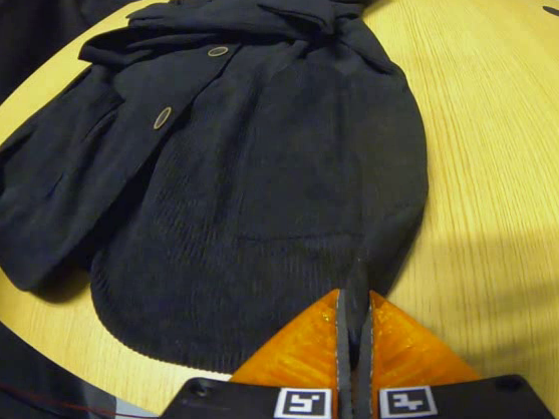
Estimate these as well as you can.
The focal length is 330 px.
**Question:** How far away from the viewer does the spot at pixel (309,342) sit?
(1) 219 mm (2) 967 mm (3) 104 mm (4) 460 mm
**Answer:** 3

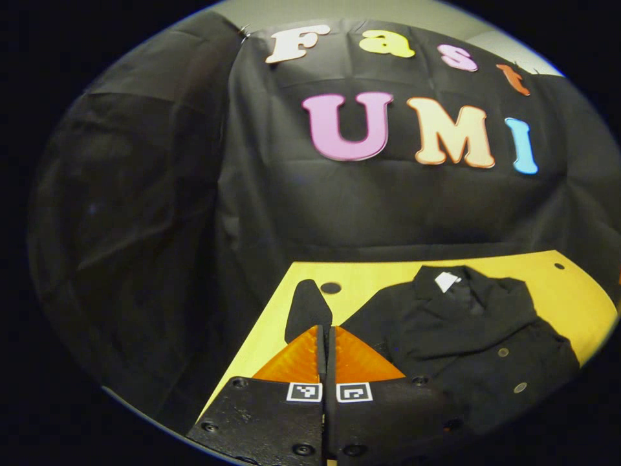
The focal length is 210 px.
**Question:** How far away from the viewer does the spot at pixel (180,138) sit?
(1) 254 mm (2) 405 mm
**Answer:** 2

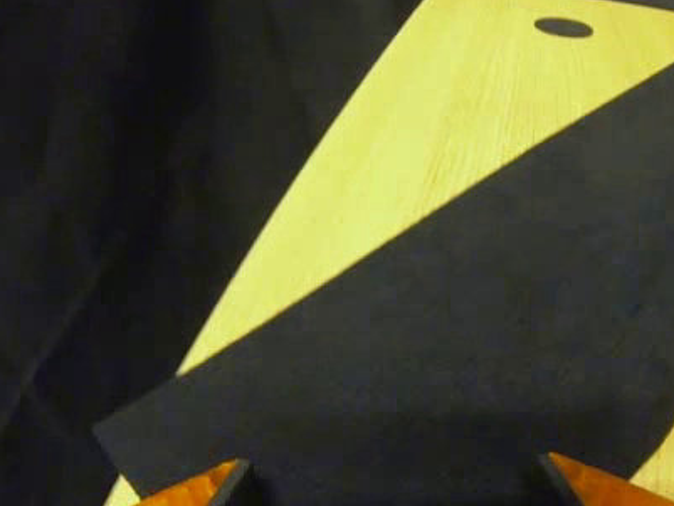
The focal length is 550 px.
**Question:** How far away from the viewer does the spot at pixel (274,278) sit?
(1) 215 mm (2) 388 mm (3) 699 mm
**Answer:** 1

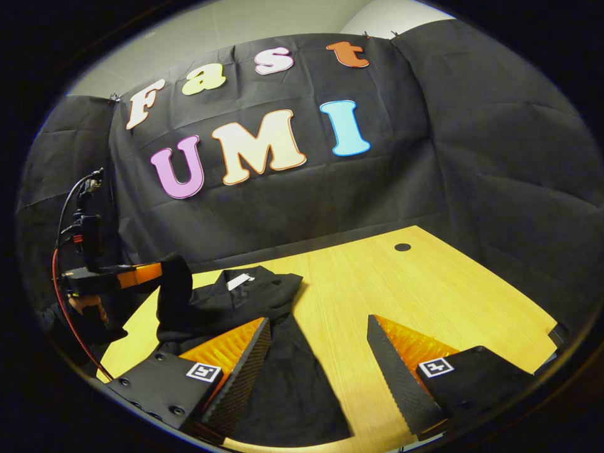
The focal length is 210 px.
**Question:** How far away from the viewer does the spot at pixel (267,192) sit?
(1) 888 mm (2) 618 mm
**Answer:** 1

